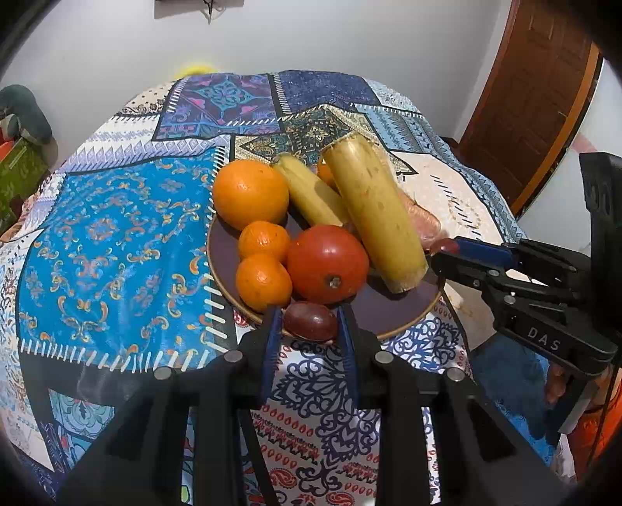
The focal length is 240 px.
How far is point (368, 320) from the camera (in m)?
0.142
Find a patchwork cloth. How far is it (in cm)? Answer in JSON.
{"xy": [109, 292], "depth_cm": 13.4}
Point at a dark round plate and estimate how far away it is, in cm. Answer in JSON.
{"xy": [381, 311], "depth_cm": 14.9}
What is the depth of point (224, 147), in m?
0.273
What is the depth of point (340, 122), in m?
0.342
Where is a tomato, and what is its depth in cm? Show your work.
Pixel: (327, 260)
Endpoints: (290, 276), (364, 249)
Size in pixels = √((364 − 290)² + (276 − 249)²) = 79 px
Real size ≈ 4.6 cm
Depth = focal length × real size ÷ size in pixels = 240 × 4.6 ÷ 79 = 14.0 cm
